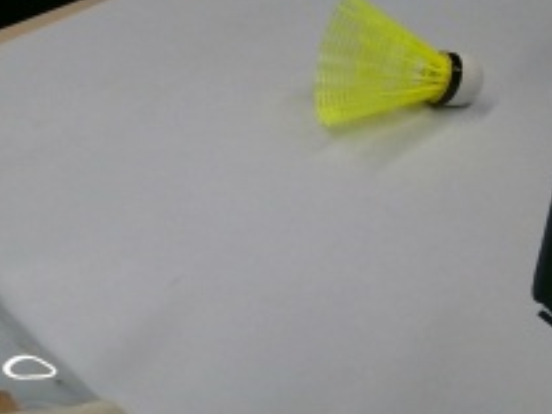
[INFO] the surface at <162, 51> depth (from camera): 392 millimetres
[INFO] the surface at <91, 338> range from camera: 190 millimetres
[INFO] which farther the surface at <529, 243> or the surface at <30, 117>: the surface at <30, 117>
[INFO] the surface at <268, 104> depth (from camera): 322 millimetres
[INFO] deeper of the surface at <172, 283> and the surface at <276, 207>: the surface at <276, 207>
